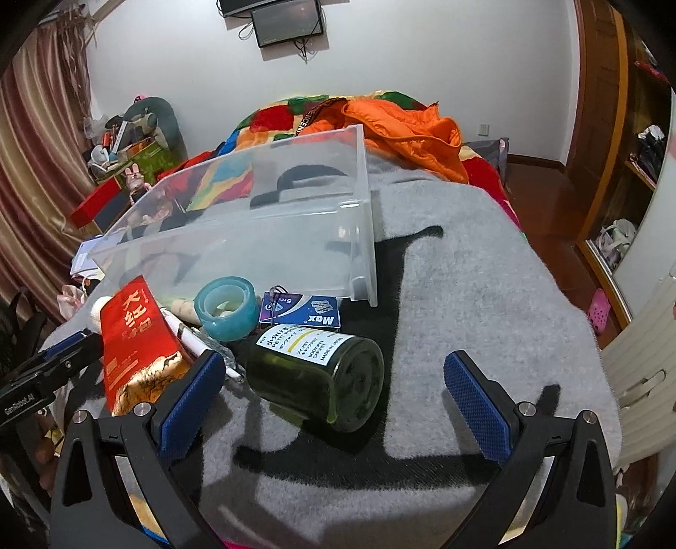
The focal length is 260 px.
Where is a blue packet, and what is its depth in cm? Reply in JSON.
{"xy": [304, 313], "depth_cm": 15.6}
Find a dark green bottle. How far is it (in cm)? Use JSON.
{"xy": [321, 376], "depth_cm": 8.6}
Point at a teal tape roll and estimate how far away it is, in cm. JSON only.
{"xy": [226, 308], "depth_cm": 14.9}
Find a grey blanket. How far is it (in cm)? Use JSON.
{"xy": [486, 296], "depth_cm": 15.4}
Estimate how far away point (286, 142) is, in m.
0.244
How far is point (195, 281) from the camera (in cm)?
17.8
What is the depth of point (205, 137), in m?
1.539
